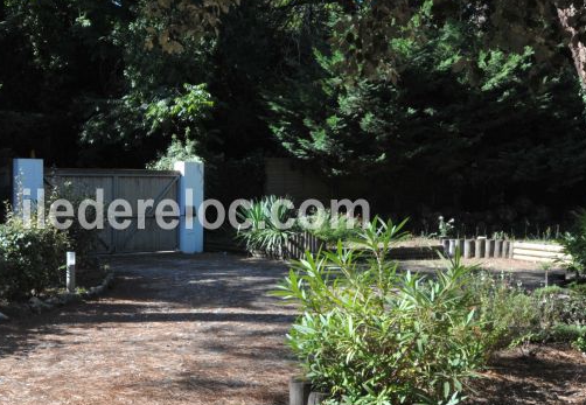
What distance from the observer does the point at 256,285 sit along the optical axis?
1136 centimetres

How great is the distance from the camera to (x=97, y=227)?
42.9 ft

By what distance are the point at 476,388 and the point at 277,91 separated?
13.7m

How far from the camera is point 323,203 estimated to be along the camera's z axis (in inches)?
782

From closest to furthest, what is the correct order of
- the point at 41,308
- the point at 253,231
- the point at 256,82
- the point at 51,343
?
1. the point at 51,343
2. the point at 41,308
3. the point at 253,231
4. the point at 256,82

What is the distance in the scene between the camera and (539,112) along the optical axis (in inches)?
813

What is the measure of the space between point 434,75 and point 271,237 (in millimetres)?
6141

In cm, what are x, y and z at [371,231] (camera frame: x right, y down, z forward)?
(48, 18, 515)

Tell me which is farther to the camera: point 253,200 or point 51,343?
point 253,200

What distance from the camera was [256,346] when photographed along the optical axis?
709cm

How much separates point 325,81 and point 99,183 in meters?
5.90

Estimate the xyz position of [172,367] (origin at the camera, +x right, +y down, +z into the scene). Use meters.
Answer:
(-0.93, 1.27, 6.17)

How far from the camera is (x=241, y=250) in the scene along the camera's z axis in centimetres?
1640

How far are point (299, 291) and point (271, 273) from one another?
795 centimetres

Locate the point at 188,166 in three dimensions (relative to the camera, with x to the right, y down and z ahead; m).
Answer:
(-2.08, -0.71, 15.90)

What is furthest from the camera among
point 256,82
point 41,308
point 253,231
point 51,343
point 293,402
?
point 256,82

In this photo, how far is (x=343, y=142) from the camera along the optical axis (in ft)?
60.5

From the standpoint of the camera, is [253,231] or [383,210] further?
[383,210]

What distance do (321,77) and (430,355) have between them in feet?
47.3

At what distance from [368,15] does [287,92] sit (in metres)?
14.7

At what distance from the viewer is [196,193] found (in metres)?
16.0

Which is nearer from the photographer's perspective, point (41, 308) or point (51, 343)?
point (51, 343)

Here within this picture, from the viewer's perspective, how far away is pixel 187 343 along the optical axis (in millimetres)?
7089
